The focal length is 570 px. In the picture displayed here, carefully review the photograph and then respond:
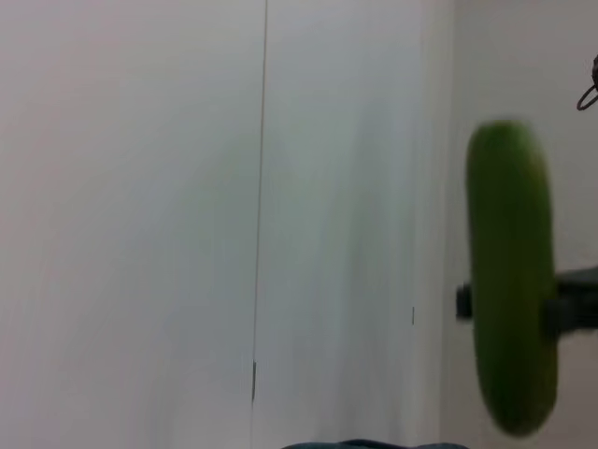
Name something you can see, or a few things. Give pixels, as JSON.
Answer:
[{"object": "cucumber", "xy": [511, 282]}]

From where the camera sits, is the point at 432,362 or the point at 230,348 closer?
the point at 230,348

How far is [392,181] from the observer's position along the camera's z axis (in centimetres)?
109.9

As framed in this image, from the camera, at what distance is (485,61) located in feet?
5.067

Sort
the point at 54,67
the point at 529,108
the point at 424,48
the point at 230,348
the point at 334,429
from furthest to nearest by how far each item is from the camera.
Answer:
the point at 529,108 > the point at 424,48 > the point at 334,429 > the point at 230,348 > the point at 54,67

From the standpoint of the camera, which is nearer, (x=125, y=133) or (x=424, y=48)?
(x=125, y=133)

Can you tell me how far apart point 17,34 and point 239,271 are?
1.041ft

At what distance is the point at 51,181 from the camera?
0.388 m

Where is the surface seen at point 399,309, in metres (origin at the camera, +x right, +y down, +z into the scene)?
(0.218, 0.167, 1.164)

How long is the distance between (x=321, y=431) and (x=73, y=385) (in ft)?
1.629

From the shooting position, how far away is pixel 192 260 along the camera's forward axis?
52.8 centimetres

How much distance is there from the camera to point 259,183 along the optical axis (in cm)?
63.5

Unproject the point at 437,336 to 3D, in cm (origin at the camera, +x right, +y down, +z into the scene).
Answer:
(38.4, 28.9, 151.5)

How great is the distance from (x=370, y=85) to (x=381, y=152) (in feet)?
0.413

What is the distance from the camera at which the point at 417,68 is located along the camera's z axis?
123.1 cm

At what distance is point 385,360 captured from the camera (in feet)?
3.578

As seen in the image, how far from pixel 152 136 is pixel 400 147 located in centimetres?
74.0

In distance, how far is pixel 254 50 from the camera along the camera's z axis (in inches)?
24.41
